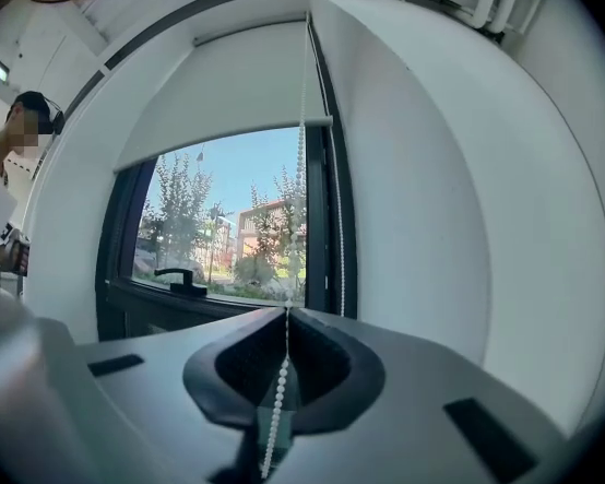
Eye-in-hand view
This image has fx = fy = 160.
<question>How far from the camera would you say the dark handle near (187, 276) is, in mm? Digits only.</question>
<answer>372</answer>
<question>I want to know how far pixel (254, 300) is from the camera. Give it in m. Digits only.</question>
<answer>0.365</answer>
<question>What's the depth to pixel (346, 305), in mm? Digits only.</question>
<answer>261</answer>
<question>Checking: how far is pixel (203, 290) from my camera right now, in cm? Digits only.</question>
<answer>37.2</answer>
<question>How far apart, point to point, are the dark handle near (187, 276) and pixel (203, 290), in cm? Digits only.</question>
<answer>5.9</answer>
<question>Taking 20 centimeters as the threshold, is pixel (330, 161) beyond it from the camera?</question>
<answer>Yes.</answer>
